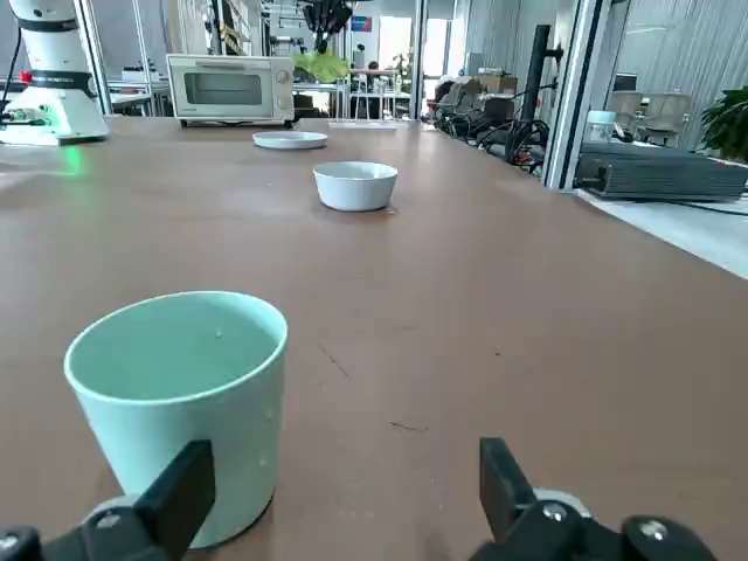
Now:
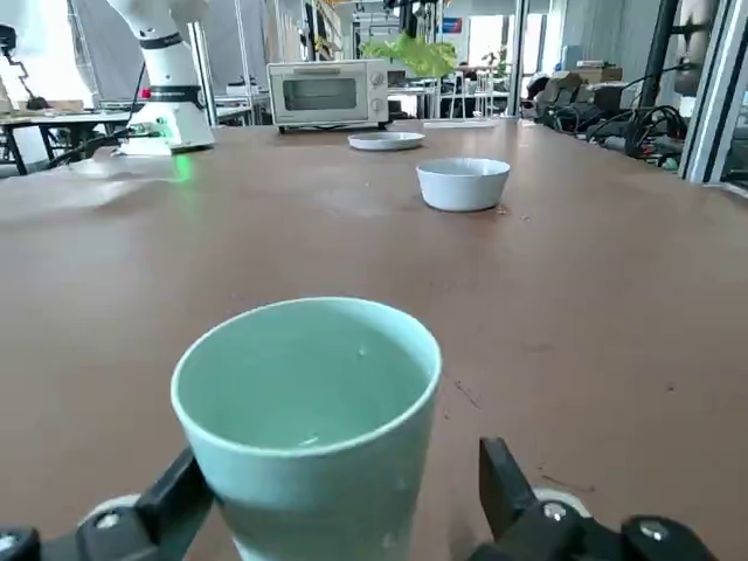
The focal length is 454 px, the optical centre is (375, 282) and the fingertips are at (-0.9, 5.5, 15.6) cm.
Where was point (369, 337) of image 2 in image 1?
[228, 319]
